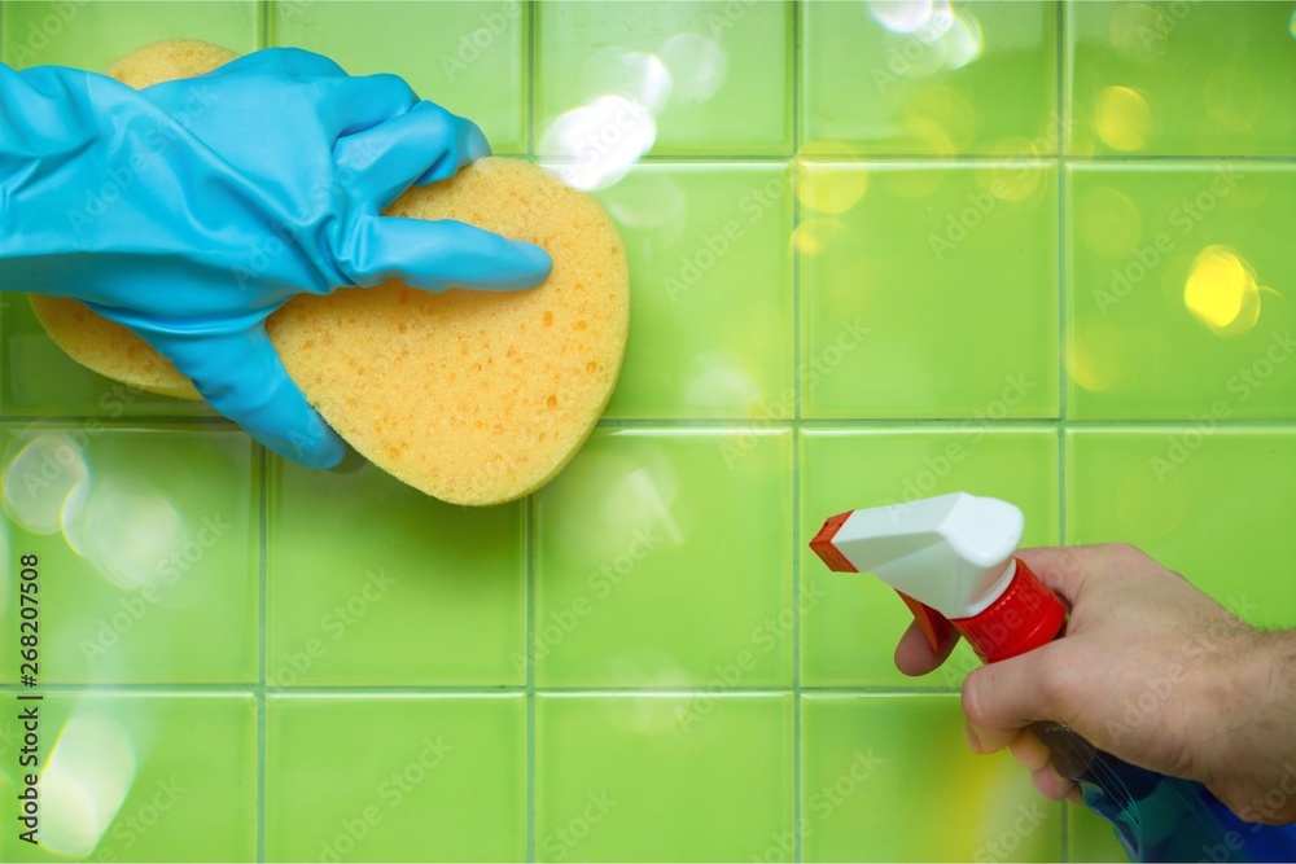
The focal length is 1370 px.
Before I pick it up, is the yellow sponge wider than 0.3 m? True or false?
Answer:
false
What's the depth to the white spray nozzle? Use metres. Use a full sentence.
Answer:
In camera coordinates, the white spray nozzle has a depth of 0.460 m.
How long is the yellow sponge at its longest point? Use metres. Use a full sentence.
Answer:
Measured along its longest side, the yellow sponge is about 0.238 m.
